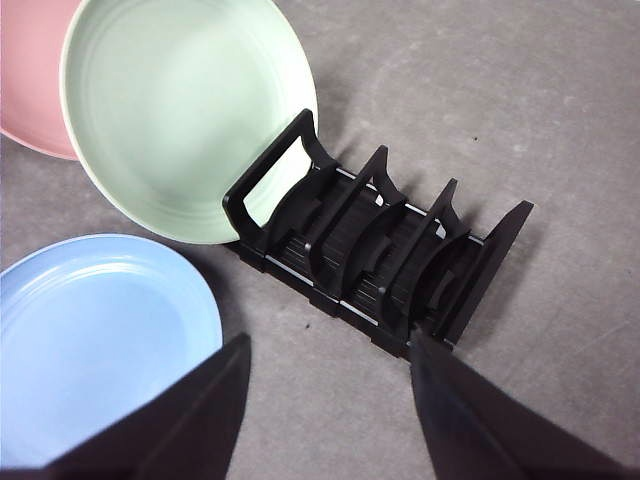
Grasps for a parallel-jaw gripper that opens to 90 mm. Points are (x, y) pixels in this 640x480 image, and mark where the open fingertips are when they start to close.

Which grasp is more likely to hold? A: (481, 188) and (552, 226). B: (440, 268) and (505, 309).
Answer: B

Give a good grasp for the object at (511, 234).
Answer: [[451, 269], [500, 296]]

